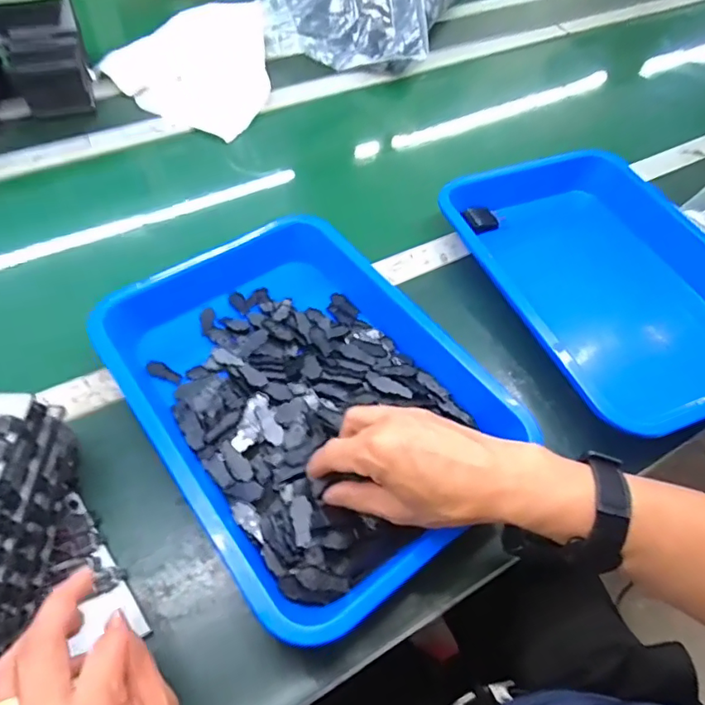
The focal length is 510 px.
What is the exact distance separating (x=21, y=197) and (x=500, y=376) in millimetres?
1290

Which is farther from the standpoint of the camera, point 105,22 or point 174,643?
point 105,22

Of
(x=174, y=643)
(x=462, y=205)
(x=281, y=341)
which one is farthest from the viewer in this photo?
(x=462, y=205)

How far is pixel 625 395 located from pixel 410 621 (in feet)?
1.54

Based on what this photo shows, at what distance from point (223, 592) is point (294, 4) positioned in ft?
2.95

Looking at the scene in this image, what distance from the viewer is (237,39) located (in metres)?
0.81

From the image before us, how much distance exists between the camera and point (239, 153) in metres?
1.36

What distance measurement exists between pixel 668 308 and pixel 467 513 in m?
0.45

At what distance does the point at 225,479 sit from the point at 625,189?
57.0 centimetres

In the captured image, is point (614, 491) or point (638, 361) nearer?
point (614, 491)

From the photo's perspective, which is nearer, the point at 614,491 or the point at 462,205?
the point at 614,491

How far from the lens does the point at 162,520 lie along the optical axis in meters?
0.42

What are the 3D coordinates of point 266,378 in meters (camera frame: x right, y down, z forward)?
(-0.080, 0.024, 0.471)

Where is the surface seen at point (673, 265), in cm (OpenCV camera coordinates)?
(37.8, -10.3, 59.9)

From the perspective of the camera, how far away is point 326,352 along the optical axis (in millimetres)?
494

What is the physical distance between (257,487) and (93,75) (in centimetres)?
71.1

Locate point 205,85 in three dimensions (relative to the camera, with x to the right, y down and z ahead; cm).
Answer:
(-22.2, -40.2, 76.7)

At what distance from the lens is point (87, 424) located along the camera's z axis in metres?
0.46

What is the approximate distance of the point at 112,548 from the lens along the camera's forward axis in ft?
1.31

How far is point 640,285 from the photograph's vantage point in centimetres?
63.4

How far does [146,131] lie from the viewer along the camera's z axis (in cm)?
71.8

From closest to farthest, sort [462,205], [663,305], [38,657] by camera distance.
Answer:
[38,657] < [663,305] < [462,205]

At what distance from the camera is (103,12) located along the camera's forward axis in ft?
3.22
